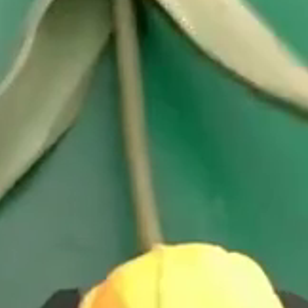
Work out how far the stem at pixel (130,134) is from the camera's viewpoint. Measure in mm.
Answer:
about 132 millimetres
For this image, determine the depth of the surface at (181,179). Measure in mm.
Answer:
about 132 millimetres
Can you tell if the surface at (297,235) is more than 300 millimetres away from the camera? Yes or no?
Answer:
no
